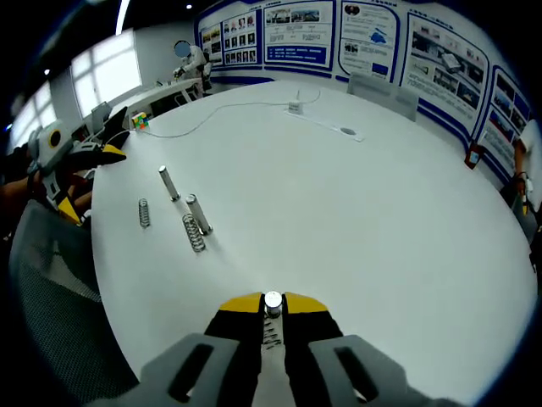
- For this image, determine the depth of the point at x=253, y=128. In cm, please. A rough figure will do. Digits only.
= 39
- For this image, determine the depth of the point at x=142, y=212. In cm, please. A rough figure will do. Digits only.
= 21
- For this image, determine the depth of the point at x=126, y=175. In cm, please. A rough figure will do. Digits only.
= 30
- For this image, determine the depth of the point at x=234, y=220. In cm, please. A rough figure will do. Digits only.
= 22
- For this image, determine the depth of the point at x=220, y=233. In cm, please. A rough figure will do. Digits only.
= 21
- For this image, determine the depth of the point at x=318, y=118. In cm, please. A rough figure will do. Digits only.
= 45
